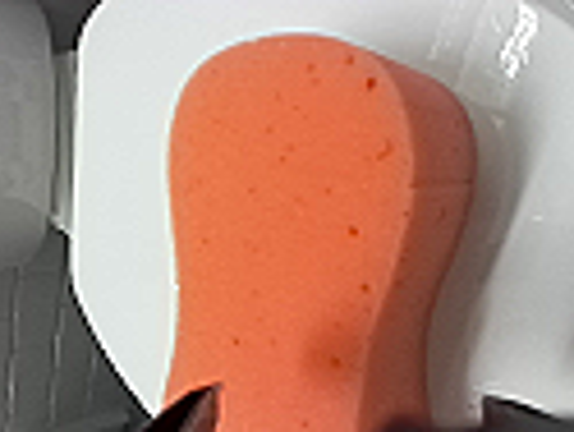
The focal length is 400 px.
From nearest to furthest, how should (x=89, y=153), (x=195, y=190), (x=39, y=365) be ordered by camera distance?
(x=195, y=190) → (x=89, y=153) → (x=39, y=365)

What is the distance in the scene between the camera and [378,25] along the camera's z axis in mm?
178

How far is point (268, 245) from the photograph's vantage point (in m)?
0.142

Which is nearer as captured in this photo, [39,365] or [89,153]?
[89,153]

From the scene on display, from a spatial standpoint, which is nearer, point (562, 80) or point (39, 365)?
point (562, 80)

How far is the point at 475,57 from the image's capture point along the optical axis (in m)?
0.154

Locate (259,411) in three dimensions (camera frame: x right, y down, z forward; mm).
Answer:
(-11, 74, 151)

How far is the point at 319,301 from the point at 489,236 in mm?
72

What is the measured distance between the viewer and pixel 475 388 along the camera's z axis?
0.526 ft

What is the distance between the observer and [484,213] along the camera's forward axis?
154 mm

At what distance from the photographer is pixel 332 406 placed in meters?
0.131

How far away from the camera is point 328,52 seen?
0.120m

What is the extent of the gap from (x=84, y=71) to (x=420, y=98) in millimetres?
357

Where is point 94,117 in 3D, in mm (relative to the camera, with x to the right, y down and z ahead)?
(-180, -92, 369)

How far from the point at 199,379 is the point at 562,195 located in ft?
0.513

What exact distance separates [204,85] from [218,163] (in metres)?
0.031

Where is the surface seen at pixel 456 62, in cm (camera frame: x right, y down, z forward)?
(6.6, -6.0, 15.8)

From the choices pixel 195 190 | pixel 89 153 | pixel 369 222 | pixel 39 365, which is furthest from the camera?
pixel 39 365

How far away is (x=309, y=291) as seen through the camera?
13.3 centimetres

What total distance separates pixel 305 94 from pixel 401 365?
104 mm

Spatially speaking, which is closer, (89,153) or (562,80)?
(562,80)

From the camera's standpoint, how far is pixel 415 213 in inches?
4.45

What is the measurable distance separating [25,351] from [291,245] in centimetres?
80.2
